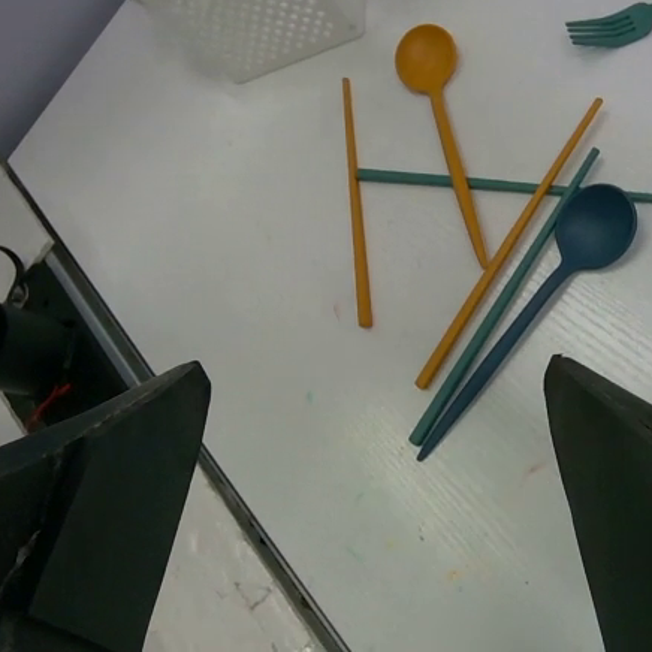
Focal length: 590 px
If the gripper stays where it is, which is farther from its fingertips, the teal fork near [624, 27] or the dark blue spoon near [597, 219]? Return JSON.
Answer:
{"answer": "teal fork"}
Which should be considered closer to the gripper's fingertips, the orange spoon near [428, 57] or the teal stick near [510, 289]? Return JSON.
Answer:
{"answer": "teal stick"}
